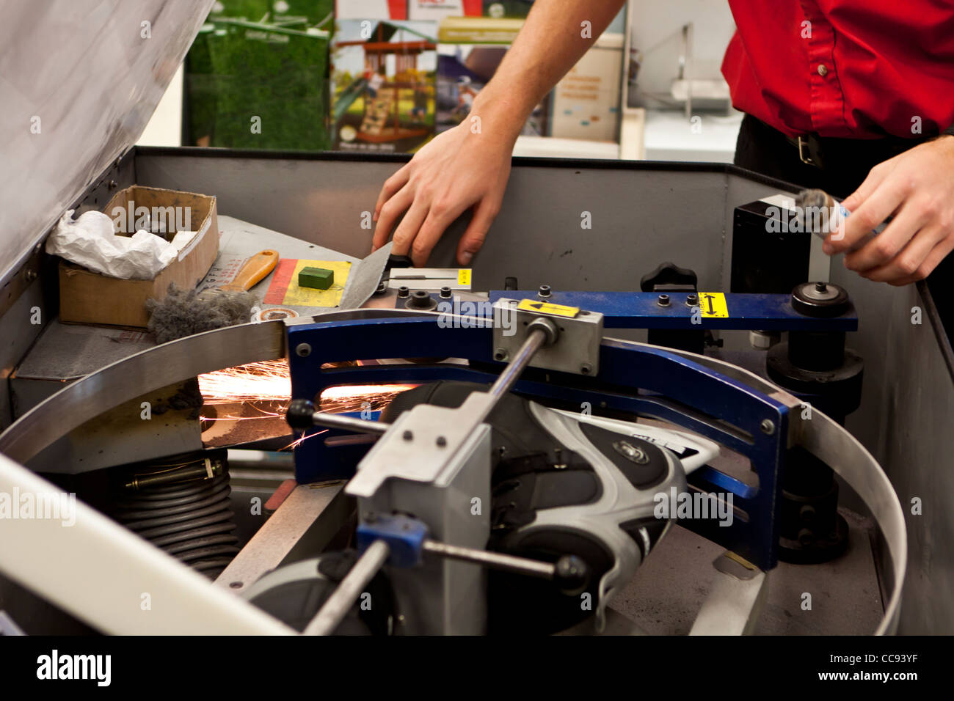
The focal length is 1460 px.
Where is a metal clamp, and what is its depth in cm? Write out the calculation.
Position in the image: (553, 323)
Edges: (494, 320), (598, 347)
Apparent span = sqrt((598 - 494)**2 + (347 - 320)**2) = 107 px
Physical span ~ 8.6 cm
Distance = focal length * physical span / apparent span = 1460 * 8.6 / 107 = 117.3 cm
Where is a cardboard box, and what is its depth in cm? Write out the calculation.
Position in the image: (132, 292)
Edges: (69, 323), (212, 196)
Apparent span = sqrt((212 - 69)**2 + (323 - 196)**2) = 191 px
Physical span ~ 18.3 cm
Distance = focal length * physical span / apparent span = 1460 * 18.3 / 191 = 139.9 cm
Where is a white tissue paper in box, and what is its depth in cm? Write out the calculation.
Position in the image: (110, 247)
Edges: (51, 234), (171, 262)
Apparent span = sqrt((171 - 51)**2 + (262 - 234)**2) = 123 px
Physical span ~ 11.3 cm
Distance = focal length * physical span / apparent span = 1460 * 11.3 / 123 = 134.1 cm
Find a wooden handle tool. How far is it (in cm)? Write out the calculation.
Position in the image: (253, 271)
Edges: (222, 291), (277, 252)
Apparent span = sqrt((277 - 222)**2 + (291 - 252)**2) = 67 px
Physical span ~ 6.8 cm
Distance = focal length * physical span / apparent span = 1460 * 6.8 / 67 = 148.2 cm
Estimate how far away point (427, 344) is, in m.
1.195
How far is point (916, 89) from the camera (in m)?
1.346
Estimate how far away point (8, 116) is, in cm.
114.7
